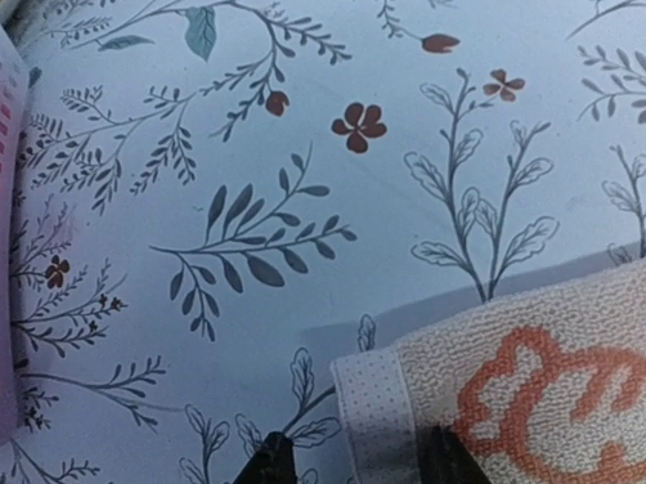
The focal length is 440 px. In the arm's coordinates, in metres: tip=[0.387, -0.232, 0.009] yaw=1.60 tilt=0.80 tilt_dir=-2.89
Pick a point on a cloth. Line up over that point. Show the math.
Cloth: pixel (609, 395)
Spot straight below the gripper: (361, 451)
Error right in the image ≈ 0.058 m
Error up in the image ≈ 0.009 m
Image right, in the arm's axes = (cos(yaw), sin(yaw)) = (cos(1.60), sin(1.60)) = (-0.029, 1.000)
Image up, in the arm's axes = (-sin(yaw), cos(yaw)) = (-1.000, -0.029)
Move = error right × image right + error up × image up = 0.058 × (-0.029, 1.000) + 0.009 × (-1.000, -0.029) = (-0.011, 0.058) m
New position = tip + move = (0.387, -0.232) + (-0.011, 0.058) = (0.376, -0.174) m
Distance to move = √((-0.011)² + 0.058²) = 0.059 m
Lined up before the move (within 0.02 m)? 0.059 ≥ 0.02, so no
